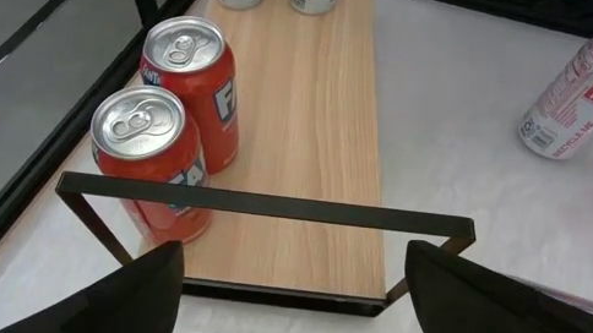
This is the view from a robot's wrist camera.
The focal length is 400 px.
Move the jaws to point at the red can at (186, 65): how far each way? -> 0.053 m to the left and 0.043 m up to line up with the red can at (186, 65).
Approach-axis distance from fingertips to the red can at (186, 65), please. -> I'd say 0.161 m.
